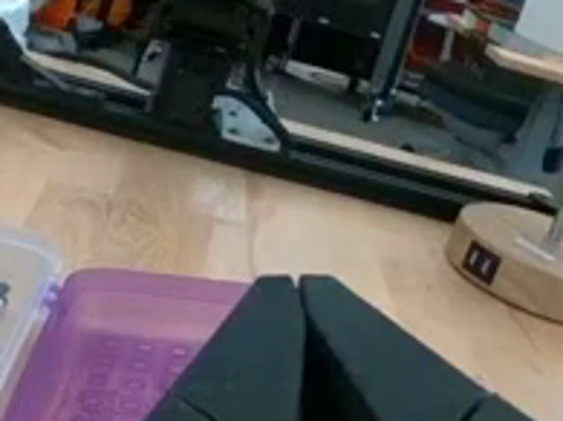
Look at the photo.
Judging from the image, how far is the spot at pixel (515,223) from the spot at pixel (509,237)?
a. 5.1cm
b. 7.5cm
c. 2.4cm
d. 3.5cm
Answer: d
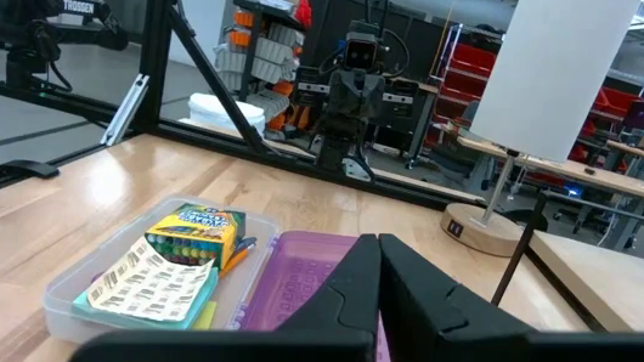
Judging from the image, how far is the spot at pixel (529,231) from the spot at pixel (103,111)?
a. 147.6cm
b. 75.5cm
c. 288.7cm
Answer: b
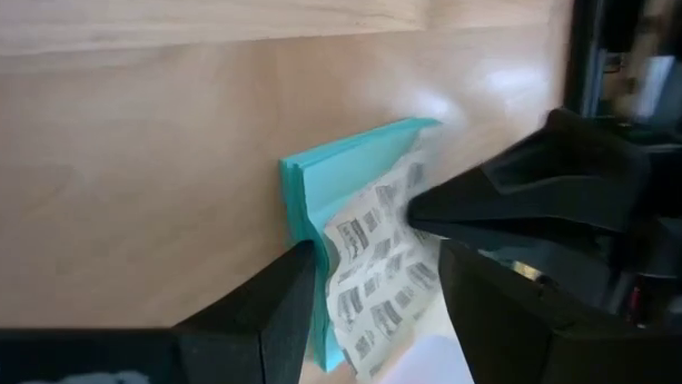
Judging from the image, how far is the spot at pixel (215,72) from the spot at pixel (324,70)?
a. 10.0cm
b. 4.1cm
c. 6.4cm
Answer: b
